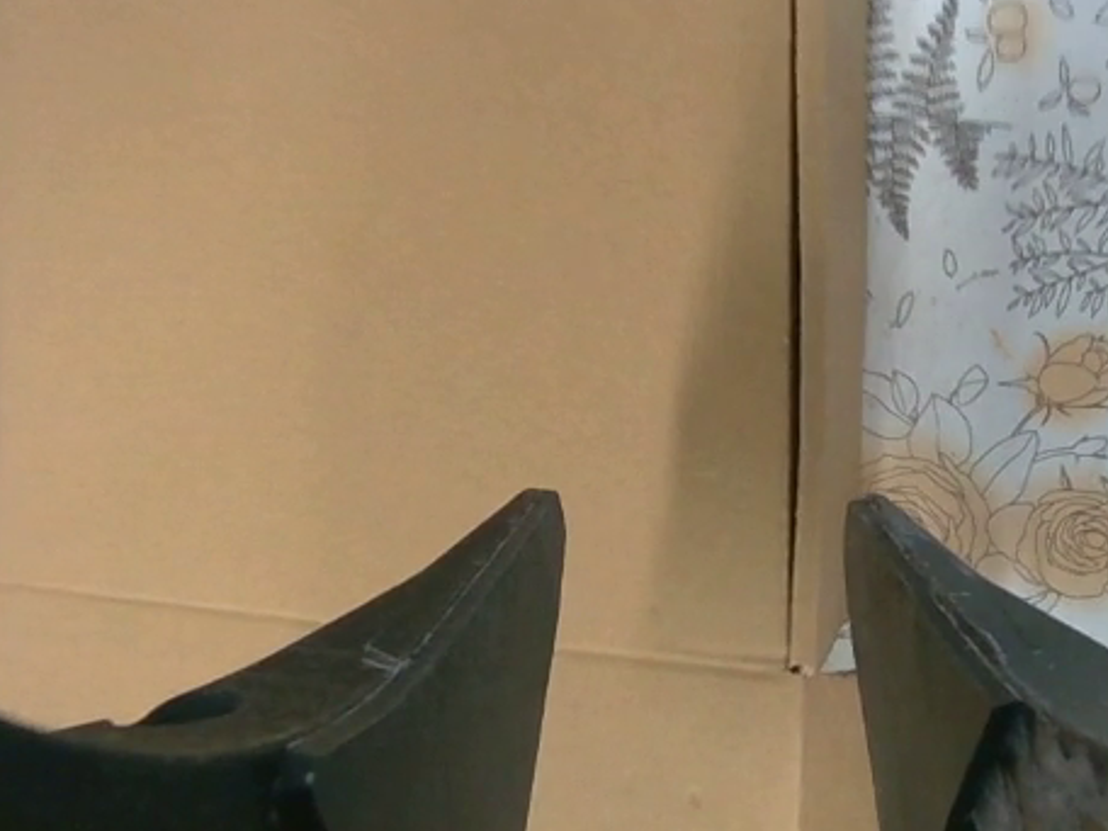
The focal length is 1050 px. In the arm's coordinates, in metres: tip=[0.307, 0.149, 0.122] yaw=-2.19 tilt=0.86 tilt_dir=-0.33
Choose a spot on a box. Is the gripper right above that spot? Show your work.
Box: at (365, 83)
Spot straight below the gripper: (802, 462)
Error right in the image ≈ -0.096 m
Error up in the image ≈ 0.080 m
Image right, in the arm's axes = (cos(yaw), sin(yaw)) = (cos(-2.19), sin(-2.19)) = (-0.580, -0.814)
Image up, in the arm's axes = (-sin(yaw), cos(yaw)) = (0.814, -0.580)
Move = error right · image right + error up · image up = -0.096 · (-0.580, -0.814) + 0.080 · (0.814, -0.580) = (0.121, 0.032) m
New position = tip + move = (0.307, 0.149) + (0.121, 0.032) = (0.428, 0.181) m
Distance to move = √(0.121² + 0.032²) = 0.125 m
Lined up (within 0.02 m)? 0.125 ≥ 0.02, so no
